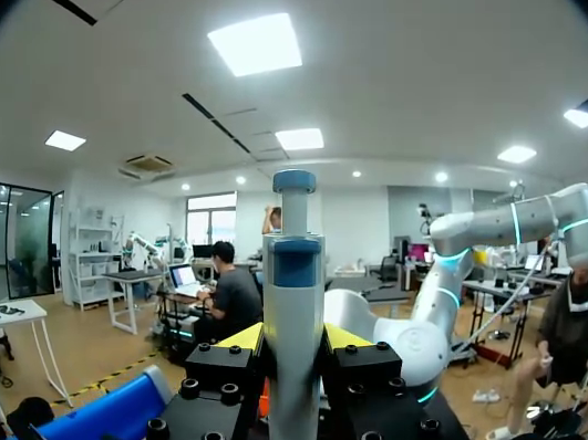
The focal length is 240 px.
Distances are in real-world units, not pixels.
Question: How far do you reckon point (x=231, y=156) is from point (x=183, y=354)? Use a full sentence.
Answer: Measured in 3D, the distance from point (x=231, y=156) to point (x=183, y=354) is 3.04 meters.

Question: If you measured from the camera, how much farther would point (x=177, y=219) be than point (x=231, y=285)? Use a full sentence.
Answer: Relative to point (x=231, y=285), point (x=177, y=219) is further back by 4.32 meters.

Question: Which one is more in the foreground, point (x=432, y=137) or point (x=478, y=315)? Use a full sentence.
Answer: Between point (x=432, y=137) and point (x=478, y=315), the one that comes first in depth is point (x=478, y=315).

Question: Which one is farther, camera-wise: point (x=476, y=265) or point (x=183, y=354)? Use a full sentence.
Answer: Of point (x=476, y=265) and point (x=183, y=354), the one sitting further away is point (x=476, y=265).

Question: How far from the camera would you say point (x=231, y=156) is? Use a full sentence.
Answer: Point (x=231, y=156) has a depth from the camera of 3.74 meters.

